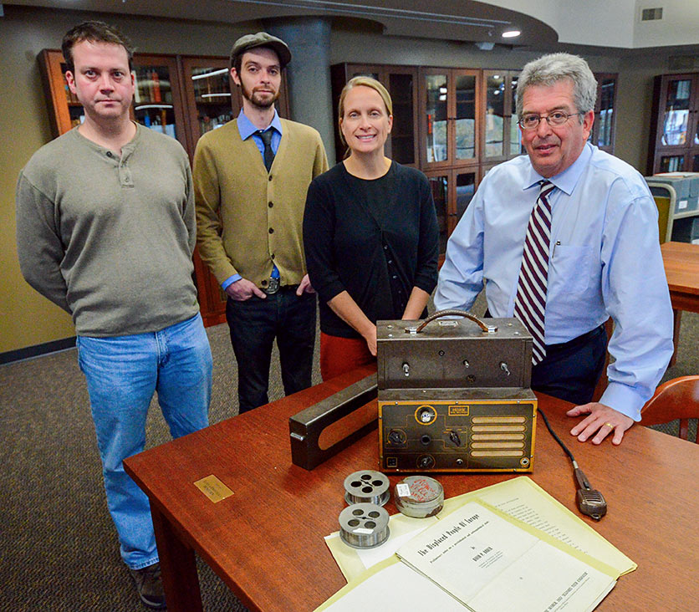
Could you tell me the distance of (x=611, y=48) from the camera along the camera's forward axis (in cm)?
661

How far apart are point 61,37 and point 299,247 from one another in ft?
9.34

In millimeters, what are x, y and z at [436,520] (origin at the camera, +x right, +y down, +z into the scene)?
(149, 369, 927)

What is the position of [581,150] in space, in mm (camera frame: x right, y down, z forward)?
(592, -398, 1377)

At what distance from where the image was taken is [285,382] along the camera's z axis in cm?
221

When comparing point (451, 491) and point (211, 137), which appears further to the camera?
point (211, 137)

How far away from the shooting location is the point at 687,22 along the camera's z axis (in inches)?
257

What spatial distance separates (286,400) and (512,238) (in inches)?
29.8

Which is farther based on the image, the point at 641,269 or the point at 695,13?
the point at 695,13

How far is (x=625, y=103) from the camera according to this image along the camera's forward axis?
25.8 ft

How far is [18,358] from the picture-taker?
155 inches

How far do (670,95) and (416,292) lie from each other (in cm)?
748

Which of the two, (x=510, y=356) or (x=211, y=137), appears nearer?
(x=510, y=356)

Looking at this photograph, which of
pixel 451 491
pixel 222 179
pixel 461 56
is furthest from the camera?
pixel 461 56

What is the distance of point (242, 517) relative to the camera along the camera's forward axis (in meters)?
0.97

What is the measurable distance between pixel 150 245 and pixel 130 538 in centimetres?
91

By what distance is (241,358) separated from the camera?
2082 millimetres

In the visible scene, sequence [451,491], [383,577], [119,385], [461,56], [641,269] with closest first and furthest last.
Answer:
1. [383,577]
2. [451,491]
3. [641,269]
4. [119,385]
5. [461,56]

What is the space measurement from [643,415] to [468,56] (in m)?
5.70

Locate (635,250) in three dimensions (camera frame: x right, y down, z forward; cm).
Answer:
(67, -13, 127)

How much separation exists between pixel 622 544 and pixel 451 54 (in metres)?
6.00

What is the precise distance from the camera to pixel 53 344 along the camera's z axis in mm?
4062

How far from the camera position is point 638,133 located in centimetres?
789
